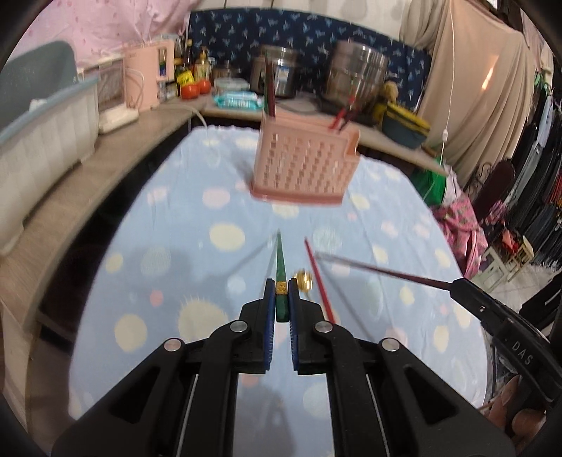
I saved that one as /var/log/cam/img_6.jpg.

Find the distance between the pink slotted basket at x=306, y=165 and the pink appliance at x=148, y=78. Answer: 24.6 in
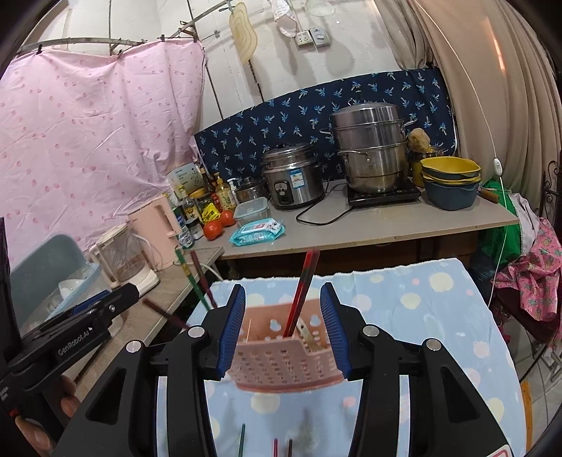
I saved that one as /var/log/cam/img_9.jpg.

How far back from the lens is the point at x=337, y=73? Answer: 35.6 in
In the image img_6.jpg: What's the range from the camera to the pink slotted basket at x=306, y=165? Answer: 13.8 in
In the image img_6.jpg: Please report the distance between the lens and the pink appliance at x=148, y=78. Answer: 18.6 in
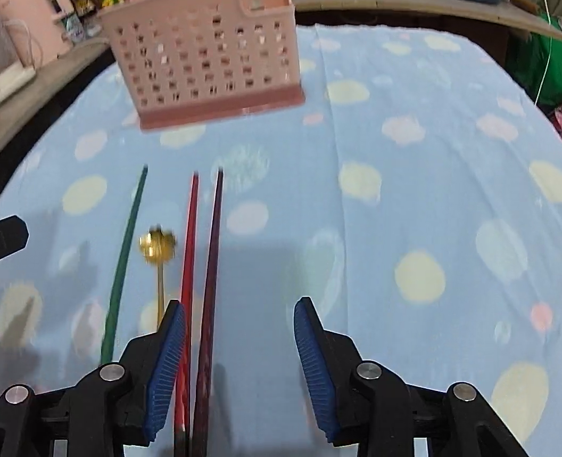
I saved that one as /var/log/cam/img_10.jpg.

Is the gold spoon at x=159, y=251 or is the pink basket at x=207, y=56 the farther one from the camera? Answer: The pink basket
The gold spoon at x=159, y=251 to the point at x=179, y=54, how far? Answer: 7.5 in
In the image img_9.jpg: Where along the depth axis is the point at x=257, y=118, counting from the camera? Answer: 41.0 in
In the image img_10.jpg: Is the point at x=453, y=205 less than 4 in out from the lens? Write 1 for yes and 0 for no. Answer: 0
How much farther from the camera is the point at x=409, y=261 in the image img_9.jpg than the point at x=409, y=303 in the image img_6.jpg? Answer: 16.2 in
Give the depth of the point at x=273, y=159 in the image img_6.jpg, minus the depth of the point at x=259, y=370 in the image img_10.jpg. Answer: 6.5 in
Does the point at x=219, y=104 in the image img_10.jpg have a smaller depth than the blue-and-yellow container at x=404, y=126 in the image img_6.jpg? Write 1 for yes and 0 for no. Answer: 1
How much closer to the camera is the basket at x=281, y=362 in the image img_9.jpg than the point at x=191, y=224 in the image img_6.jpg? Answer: 2.5 in
